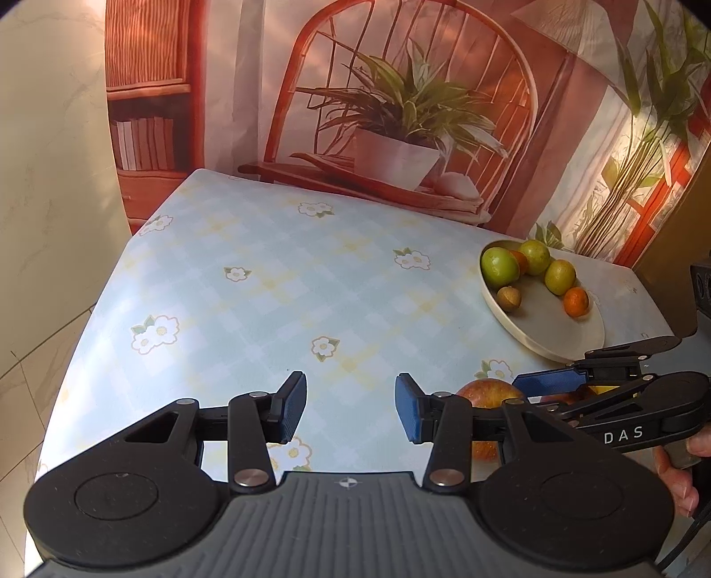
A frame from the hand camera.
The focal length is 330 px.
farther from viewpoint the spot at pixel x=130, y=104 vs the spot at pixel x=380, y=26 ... the spot at pixel x=130, y=104
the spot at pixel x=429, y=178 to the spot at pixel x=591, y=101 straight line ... 34.7 cm
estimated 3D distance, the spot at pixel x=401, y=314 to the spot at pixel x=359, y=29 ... 39.2 cm
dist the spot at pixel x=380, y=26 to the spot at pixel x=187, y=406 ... 49.2 cm
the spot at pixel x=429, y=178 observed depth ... 52.2 cm
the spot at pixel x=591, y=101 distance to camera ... 37.6 cm
